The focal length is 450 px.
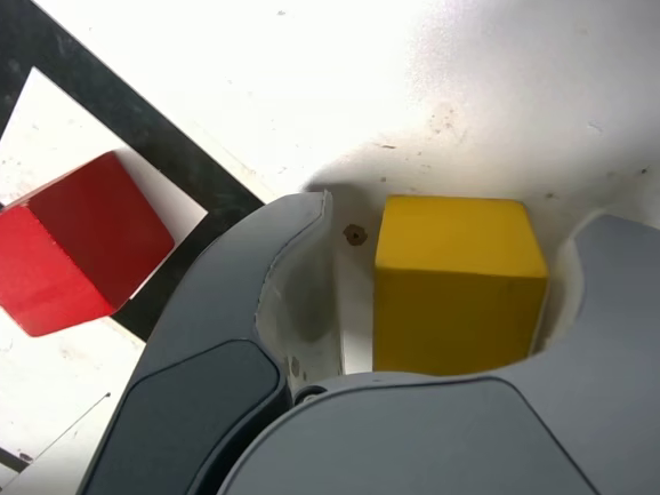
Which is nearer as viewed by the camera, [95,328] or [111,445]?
[111,445]

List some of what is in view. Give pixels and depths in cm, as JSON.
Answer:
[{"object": "yellow cube", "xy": [457, 289], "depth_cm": 10.5}]

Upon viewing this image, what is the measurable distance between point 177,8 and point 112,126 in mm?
46

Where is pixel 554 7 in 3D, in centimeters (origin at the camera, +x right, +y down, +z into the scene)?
(5.4, -5.8, 10.5)

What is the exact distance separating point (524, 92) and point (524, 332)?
0.062m

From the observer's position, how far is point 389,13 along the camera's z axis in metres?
0.112

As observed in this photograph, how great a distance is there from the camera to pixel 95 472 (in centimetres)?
6.0

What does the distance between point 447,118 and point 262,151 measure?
0.057 metres

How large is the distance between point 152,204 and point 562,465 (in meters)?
0.145

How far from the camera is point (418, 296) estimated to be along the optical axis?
109mm

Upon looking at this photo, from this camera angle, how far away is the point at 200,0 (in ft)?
0.389

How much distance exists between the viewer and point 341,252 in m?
0.155

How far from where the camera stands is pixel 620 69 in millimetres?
110

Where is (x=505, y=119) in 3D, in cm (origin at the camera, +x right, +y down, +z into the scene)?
(4.8, -3.5, 12.1)

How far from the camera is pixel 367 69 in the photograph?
121mm

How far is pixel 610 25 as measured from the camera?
0.346 feet

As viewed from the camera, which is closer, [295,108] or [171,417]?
[171,417]
